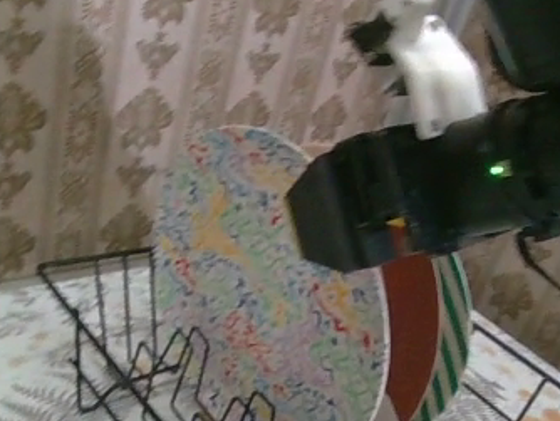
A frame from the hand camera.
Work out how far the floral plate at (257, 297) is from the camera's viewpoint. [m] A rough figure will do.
About 0.50 metres.

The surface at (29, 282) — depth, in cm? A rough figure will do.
It's roughly 68 centimetres from the lens.

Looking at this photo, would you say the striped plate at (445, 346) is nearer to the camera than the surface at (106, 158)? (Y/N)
Y.

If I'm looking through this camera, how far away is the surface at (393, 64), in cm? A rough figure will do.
Looks like 33 centimetres.

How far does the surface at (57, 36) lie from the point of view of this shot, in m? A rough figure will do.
The surface at (57, 36) sits about 0.60 metres away.

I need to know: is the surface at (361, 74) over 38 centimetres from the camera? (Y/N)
Y.

